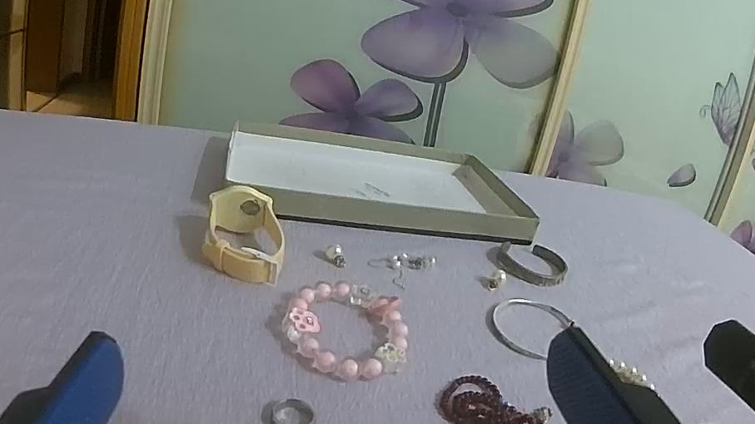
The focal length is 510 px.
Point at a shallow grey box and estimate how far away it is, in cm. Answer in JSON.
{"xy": [314, 175], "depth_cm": 52.9}
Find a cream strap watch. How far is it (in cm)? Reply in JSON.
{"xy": [240, 209], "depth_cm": 37.4}
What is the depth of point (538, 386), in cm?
27.9
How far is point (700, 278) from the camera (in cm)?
47.8
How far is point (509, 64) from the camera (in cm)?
98.5
